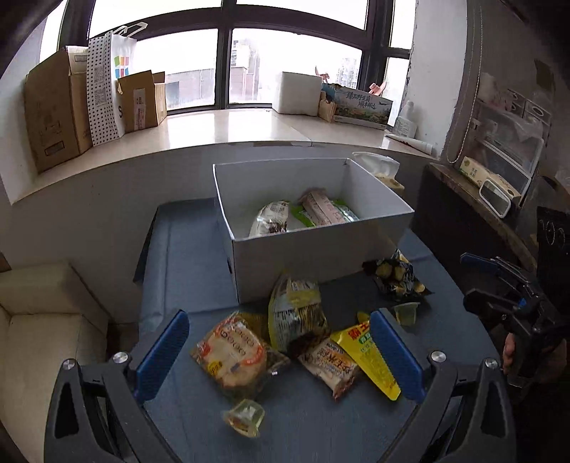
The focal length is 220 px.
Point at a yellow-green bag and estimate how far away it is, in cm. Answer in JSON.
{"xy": [298, 313], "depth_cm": 23.0}
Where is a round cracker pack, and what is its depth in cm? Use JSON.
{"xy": [234, 356], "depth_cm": 21.3}
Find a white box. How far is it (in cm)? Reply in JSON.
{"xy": [285, 260], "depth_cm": 26.5}
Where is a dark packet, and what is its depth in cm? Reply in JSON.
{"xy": [395, 273], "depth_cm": 31.5}
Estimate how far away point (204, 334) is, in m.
0.257
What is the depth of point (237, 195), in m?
0.407
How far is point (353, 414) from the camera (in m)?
0.194
